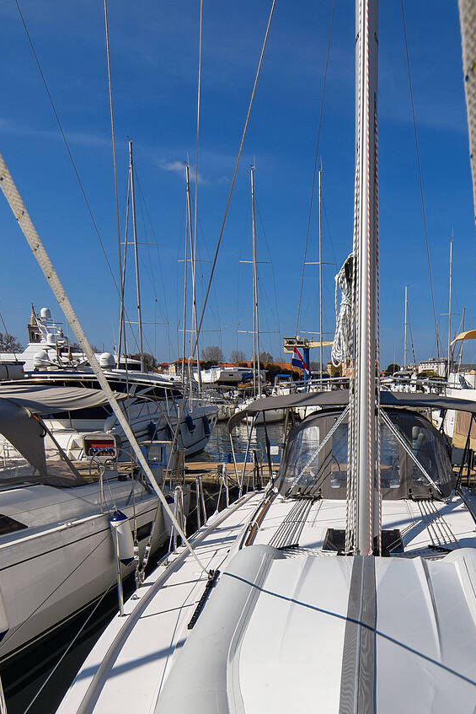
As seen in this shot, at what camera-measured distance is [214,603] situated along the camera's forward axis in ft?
8.92

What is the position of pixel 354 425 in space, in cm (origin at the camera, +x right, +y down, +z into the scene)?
(64, 39, 321)

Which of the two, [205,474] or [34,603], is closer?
[34,603]

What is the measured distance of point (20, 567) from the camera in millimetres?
5559

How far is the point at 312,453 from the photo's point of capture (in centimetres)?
526

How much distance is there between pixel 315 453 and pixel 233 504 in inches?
58.1

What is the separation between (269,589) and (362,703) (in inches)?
39.2

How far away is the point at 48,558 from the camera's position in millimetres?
5908

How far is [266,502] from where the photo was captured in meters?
5.02

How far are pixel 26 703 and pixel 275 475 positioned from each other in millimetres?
2943

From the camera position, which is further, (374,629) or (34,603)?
(34,603)

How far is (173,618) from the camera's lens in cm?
374

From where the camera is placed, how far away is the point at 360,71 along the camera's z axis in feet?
10.6

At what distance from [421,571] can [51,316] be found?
21.2m

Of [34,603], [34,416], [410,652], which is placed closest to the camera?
[410,652]

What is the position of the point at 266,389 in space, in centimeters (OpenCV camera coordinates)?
(130, 152, 2470)

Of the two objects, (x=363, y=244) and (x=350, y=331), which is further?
(x=350, y=331)

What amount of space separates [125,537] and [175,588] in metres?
2.21

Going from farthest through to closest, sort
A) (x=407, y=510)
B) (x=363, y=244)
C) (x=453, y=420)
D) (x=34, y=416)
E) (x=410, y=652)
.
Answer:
(x=453, y=420), (x=34, y=416), (x=407, y=510), (x=363, y=244), (x=410, y=652)

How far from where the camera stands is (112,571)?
6.98 m

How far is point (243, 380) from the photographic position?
37.4 m

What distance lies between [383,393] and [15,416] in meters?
3.62

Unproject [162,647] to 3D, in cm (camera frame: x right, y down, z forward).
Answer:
(-46, 174, 342)
